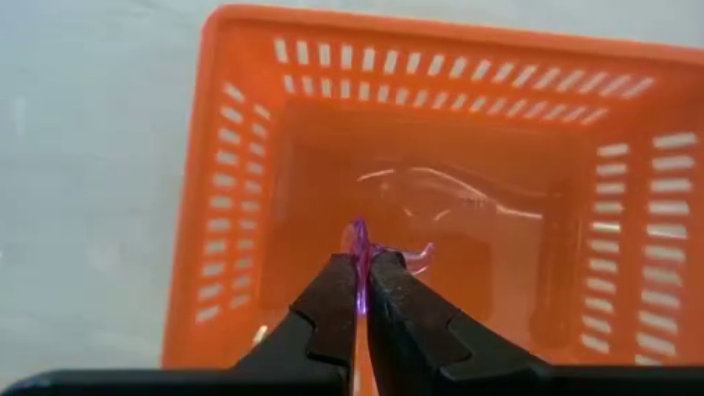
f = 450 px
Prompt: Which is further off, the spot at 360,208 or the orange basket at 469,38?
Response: the spot at 360,208

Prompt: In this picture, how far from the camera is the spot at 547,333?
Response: 17.7 cm

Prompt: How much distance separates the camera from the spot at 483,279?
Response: 18.0 cm

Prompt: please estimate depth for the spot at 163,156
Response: 18.1 cm

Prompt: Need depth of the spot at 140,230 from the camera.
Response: 17.9 cm

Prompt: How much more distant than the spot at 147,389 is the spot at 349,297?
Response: 4.7 cm

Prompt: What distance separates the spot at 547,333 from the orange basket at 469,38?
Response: 11.6 cm

